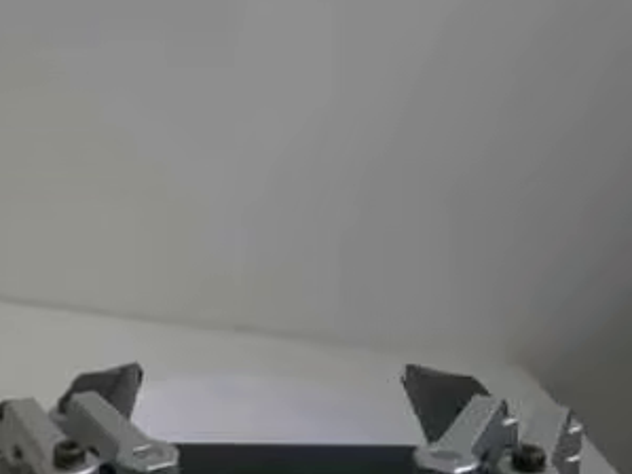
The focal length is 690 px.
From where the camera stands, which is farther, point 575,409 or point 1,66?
point 575,409

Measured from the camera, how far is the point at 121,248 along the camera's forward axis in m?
0.636

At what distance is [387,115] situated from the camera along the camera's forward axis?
2.075ft

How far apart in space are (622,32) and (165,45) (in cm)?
40.5

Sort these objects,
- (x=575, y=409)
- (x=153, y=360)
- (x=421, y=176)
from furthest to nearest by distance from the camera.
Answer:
1. (x=575, y=409)
2. (x=421, y=176)
3. (x=153, y=360)

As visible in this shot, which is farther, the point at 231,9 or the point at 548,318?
the point at 548,318

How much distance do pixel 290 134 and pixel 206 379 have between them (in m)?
0.233

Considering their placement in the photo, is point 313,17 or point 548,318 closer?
point 313,17

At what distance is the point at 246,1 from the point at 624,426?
22.52 inches

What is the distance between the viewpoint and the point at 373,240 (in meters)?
0.663

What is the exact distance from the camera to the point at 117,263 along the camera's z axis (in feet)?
2.098

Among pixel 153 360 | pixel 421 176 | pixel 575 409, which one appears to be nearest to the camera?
pixel 153 360

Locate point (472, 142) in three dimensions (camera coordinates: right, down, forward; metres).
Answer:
(0.140, -0.087, 0.649)

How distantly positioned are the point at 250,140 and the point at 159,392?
24.4cm

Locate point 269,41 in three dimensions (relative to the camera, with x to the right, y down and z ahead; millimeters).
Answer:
(-42, -172, 602)

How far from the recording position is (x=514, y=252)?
0.684 metres

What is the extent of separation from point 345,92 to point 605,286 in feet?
1.053

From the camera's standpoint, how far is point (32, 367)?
0.532 m

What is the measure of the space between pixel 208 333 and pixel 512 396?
11.12 inches

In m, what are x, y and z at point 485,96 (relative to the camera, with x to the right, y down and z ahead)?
(0.150, -0.127, 0.638)

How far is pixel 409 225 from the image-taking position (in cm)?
66.4

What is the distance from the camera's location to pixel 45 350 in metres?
0.562

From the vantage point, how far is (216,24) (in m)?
0.593
